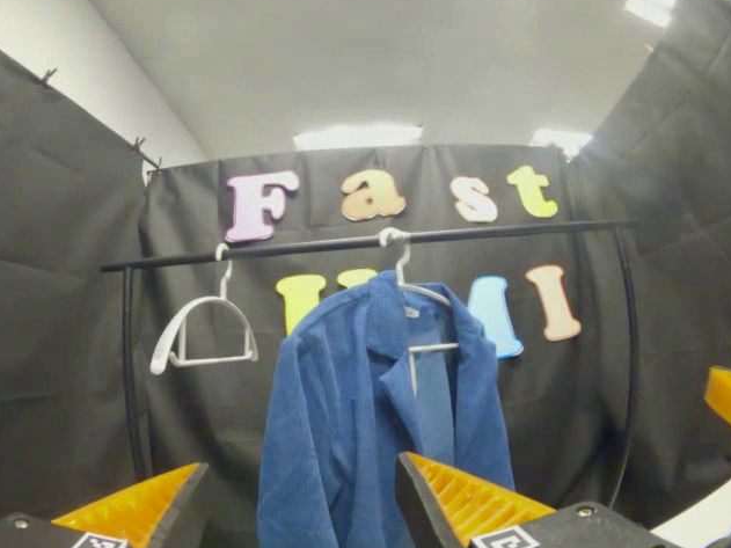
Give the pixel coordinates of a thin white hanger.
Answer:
[414, 298]

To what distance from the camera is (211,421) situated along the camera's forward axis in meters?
0.670

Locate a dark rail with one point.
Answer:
(360, 242)

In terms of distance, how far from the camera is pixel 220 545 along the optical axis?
2.026ft

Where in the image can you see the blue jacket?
(360, 455)

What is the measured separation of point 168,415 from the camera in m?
0.652

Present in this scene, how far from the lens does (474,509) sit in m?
0.098

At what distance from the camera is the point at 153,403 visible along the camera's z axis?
64.8 cm

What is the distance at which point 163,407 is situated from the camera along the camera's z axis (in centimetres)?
65.2
